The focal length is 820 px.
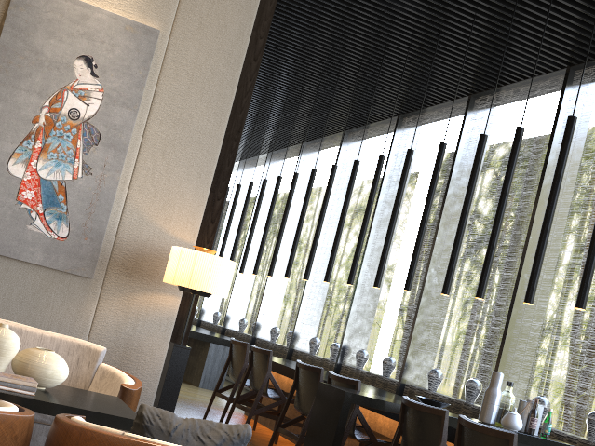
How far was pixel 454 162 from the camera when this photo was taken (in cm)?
893

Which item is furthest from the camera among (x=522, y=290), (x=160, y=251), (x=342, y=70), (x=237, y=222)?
(x=237, y=222)

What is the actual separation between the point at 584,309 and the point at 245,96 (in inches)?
93.9

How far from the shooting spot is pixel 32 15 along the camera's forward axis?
4.55 metres

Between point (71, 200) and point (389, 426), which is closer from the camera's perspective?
point (71, 200)

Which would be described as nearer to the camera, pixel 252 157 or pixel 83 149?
pixel 83 149

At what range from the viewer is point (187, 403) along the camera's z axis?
28.3ft

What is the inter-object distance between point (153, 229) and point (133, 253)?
0.18 meters

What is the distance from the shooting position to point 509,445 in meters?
3.94

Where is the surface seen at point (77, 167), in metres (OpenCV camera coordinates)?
(-1.25, -0.32, 4.63)

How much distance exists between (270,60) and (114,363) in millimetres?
5511

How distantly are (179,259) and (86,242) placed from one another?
23.0 inches

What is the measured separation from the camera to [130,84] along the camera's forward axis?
4.76 m

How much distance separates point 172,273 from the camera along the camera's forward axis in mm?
4479

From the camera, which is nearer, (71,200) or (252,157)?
(71,200)

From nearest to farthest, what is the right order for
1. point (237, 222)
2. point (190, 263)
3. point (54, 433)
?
point (54, 433) → point (190, 263) → point (237, 222)

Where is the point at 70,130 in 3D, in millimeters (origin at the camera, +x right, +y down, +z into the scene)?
(-1282, -520, 4613)

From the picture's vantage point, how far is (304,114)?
1143cm

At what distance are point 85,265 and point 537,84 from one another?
519 centimetres

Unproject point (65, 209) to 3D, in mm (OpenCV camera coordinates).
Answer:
(-1309, -80, 4593)

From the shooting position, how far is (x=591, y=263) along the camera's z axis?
499cm

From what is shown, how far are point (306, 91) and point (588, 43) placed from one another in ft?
13.1

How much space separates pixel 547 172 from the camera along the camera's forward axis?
753cm
